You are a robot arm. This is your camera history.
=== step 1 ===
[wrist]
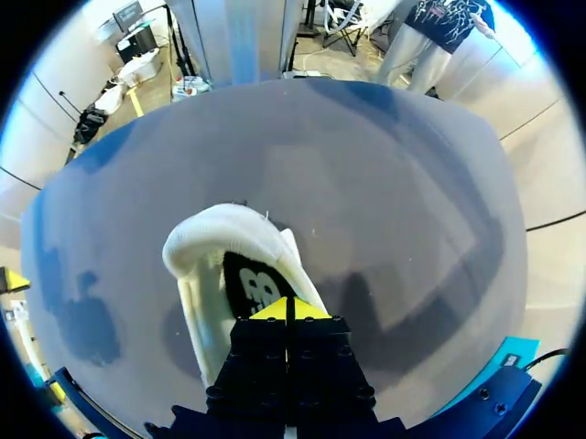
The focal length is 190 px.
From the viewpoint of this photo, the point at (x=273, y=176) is 19.6 cm away.
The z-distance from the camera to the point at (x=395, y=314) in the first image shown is 18.0 cm.
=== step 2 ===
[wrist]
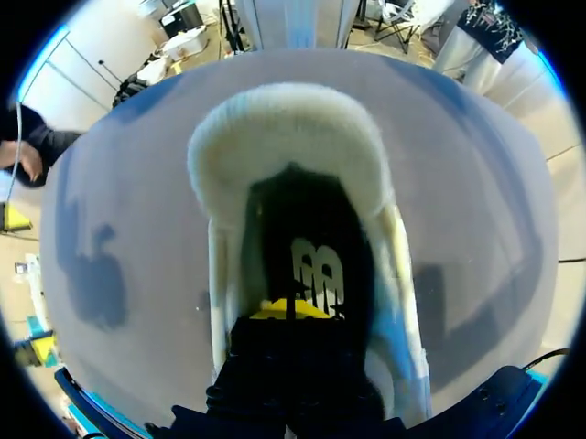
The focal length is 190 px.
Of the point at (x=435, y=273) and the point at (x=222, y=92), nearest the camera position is the point at (x=435, y=273).
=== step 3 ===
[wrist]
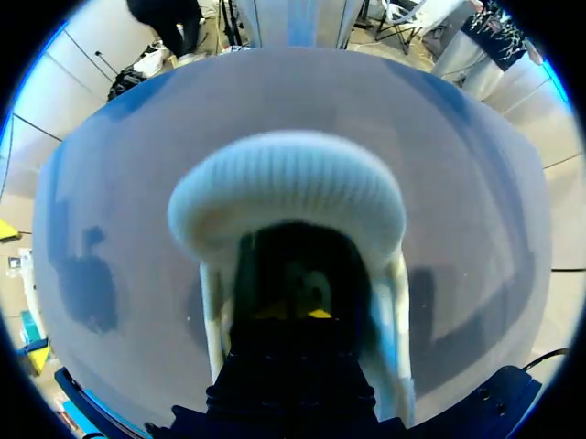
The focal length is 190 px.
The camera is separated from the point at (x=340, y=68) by 16.0 cm.
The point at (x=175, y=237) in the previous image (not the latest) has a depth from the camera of 15.3 cm.
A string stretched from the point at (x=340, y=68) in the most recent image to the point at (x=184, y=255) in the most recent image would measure 24.8 cm.
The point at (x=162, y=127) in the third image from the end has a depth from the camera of 19.6 cm.
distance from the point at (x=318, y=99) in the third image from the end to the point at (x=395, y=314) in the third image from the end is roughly 28.8 cm
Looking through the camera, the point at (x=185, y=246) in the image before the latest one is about 15.1 cm away.
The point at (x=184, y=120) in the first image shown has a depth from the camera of 20.0 cm.
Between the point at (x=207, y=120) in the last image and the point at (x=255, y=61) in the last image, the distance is 9.7 cm.
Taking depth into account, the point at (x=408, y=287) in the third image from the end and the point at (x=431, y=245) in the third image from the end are 6.5 cm apart.
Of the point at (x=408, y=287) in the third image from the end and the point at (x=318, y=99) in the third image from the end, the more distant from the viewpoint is the point at (x=318, y=99) in the third image from the end.
